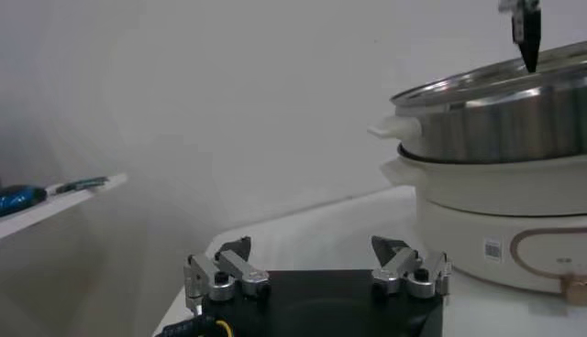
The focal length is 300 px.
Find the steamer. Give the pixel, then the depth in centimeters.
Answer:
(495, 173), 28.0 centimeters

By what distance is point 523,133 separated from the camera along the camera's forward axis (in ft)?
0.84

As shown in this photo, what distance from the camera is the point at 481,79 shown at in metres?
0.48

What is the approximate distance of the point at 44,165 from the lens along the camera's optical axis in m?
0.71

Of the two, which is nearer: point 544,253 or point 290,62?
point 544,253

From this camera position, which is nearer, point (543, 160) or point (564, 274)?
point (543, 160)

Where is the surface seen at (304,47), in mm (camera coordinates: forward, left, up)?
(632, -16, 261)

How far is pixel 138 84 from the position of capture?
2.154 feet

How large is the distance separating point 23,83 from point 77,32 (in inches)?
6.83

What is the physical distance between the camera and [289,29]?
2.047 feet

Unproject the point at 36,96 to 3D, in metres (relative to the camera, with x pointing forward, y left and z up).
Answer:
(0.665, 0.580, 0.167)

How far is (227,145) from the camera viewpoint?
0.69 metres

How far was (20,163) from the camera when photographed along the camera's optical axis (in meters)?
0.70

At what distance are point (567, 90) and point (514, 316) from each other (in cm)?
21.1

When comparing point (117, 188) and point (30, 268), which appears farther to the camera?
point (30, 268)

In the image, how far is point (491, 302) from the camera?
30.9 centimetres

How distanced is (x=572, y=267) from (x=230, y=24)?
65.5 centimetres

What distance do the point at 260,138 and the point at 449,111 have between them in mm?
454
